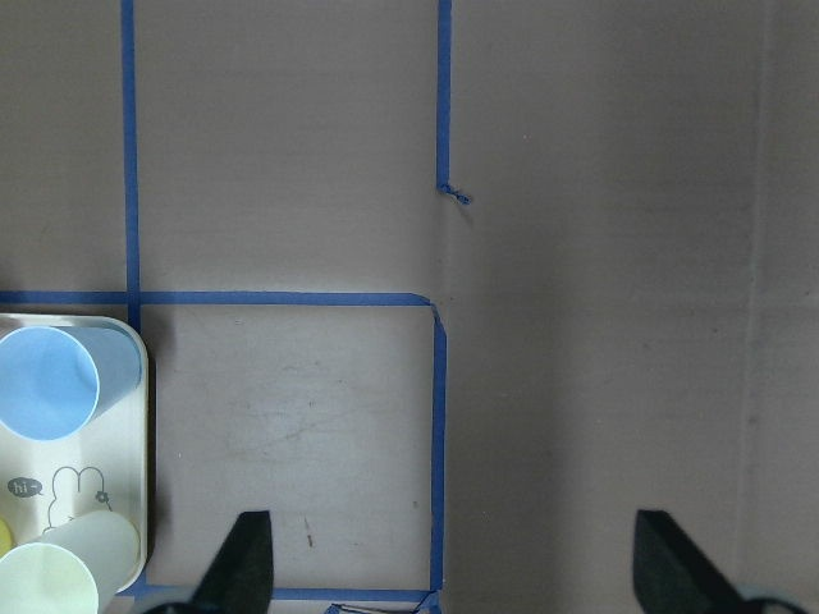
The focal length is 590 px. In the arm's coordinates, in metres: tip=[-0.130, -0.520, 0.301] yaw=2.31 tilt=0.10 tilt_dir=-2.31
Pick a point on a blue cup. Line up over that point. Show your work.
Blue cup: at (45, 383)
Spot straight below the gripper: (435, 376)
Gap right in the picture ≈ -0.285 m
Gap up in the picture ≈ 0.004 m
Picture right, in the arm's axes = (cos(yaw), sin(yaw)) = (cos(2.31), sin(2.31)) = (-0.674, 0.739)
Picture up, in the arm's axes = (-sin(yaw), cos(yaw)) = (-0.739, -0.674)
Move = gap right * picture right + gap up * picture up = -0.285 * (-0.674, 0.739) + 0.004 * (-0.739, -0.674) = (0.189, -0.213) m
Target = tip + move = (-0.130, -0.520) + (0.189, -0.213) = (0.059, -0.733) m
Length of the move = sqrt(0.189^2 + (-0.213)^2) = 0.285 m
Lined up before the move (within 0.02 m)? 0.285 >= 0.02, so no
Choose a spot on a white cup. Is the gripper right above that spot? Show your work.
White cup: at (53, 581)
Spot straight below the gripper: (435, 376)
Gap right in the picture ≈ -0.291 m
Gap up in the picture ≈ -0.147 m
Picture right, in the arm's axes = (cos(yaw), sin(yaw)) = (cos(2.31), sin(2.31)) = (-0.674, 0.739)
Picture up, in the arm's axes = (-sin(yaw), cos(yaw)) = (-0.739, -0.674)
Move = gap right * picture right + gap up * picture up = -0.291 * (-0.674, 0.739) + (-0.147) * (-0.739, -0.674) = (0.305, -0.116) m
Target = tip + move = (-0.130, -0.520) + (0.305, -0.116) = (0.175, -0.636) m
Length of the move = sqrt(0.305^2 + (-0.116)^2) = 0.326 m
Lined up (within 0.02 m)? 0.326 >= 0.02, so no
